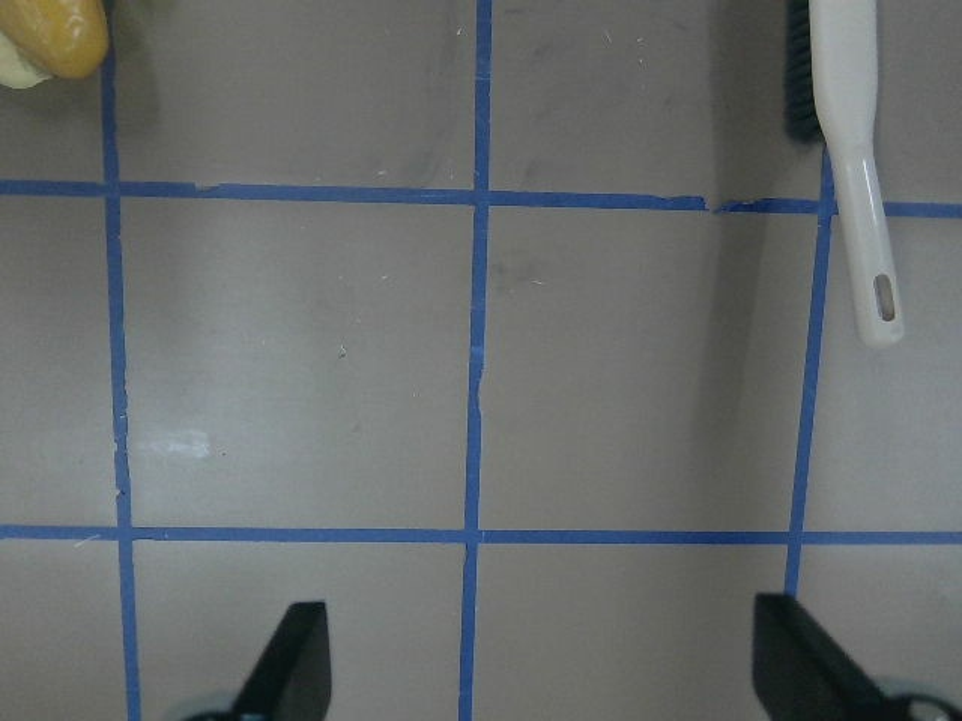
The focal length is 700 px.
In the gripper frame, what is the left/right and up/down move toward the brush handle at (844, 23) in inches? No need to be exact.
Right 8 in; up 9 in.
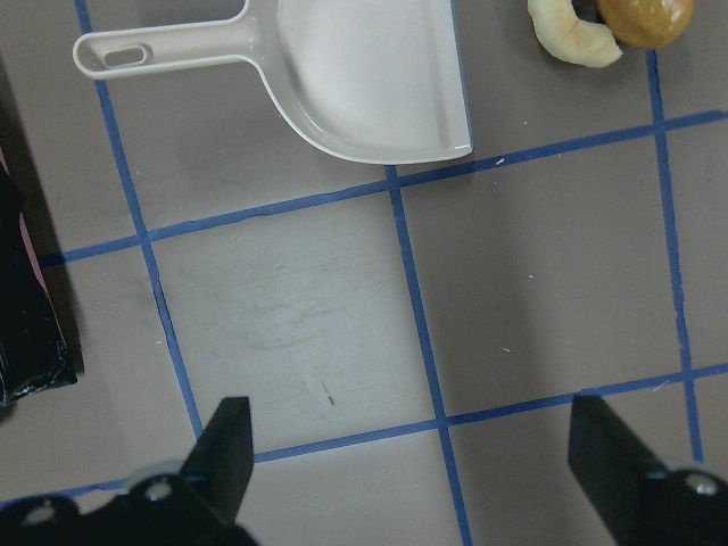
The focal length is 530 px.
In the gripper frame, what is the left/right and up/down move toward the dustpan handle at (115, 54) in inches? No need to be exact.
Left 8 in; up 6 in.
